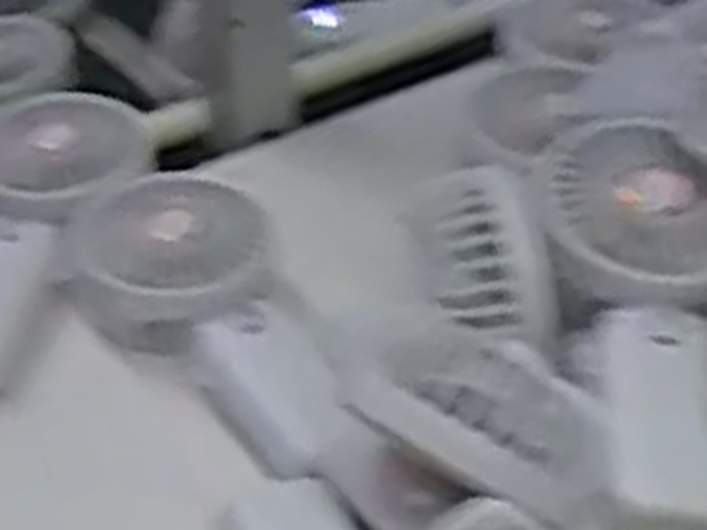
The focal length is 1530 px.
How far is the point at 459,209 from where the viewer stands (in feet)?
2.07

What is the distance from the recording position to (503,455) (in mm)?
467

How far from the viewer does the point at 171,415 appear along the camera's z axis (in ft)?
2.03

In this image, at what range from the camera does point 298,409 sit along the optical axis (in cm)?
63.2

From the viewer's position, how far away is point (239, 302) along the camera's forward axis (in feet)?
2.13

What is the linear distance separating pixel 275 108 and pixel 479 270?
302 millimetres

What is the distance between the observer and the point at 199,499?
57.5 centimetres

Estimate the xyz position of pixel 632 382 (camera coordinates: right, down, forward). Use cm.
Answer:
(10.2, 4.3, 57.3)

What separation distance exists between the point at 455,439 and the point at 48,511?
0.20m

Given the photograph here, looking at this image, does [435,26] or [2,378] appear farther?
[435,26]

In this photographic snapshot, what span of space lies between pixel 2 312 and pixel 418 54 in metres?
0.34

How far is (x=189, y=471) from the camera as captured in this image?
58.6 centimetres

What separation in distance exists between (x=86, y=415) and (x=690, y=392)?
242 millimetres

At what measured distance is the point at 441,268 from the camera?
609mm

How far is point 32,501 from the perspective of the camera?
59.8 cm

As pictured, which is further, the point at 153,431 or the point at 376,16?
the point at 376,16

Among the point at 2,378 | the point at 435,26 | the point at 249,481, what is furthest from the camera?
the point at 435,26

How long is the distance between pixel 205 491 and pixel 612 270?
17.6 cm

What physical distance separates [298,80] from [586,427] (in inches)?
17.68

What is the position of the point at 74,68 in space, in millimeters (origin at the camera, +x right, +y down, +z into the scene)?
(-163, -115, 886)

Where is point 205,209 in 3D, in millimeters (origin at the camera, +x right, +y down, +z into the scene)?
(-66, -25, 677)

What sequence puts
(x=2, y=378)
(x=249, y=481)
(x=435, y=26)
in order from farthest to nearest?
(x=435, y=26) → (x=2, y=378) → (x=249, y=481)
